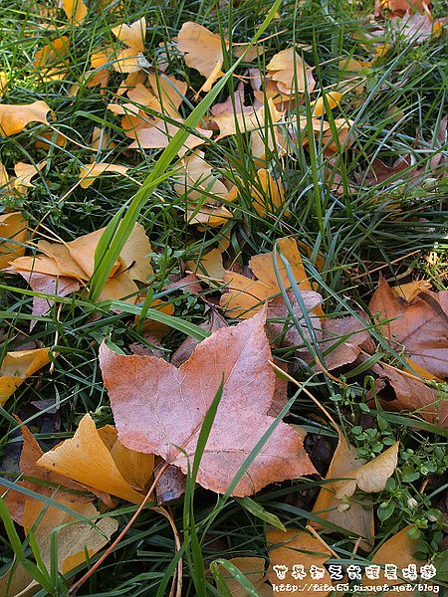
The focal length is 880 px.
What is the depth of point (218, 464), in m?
0.412
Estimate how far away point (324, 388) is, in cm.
47.6
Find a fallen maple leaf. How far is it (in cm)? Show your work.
Position in the image: (187, 401)
Edges: (100, 363), (315, 471)
Size in the image = sqrt((315 - 100)^2 + (471 - 363)^2) = 241 px
True size ≈ 11.7 cm
Distance = focal length * true size / size in the image = 880 * 11.7 / 241 = 42.7 cm
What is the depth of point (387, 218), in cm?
57.1
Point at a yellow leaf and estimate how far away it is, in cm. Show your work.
Position in the image: (344, 490)
Edges: (341, 526), (397, 442)
Size in the image = sqrt((397 - 341)^2 + (526 - 442)^2) = 101 px
True size ≈ 5.1 cm
Distance = focal length * true size / size in the image = 880 * 5.1 / 101 = 44.4 cm
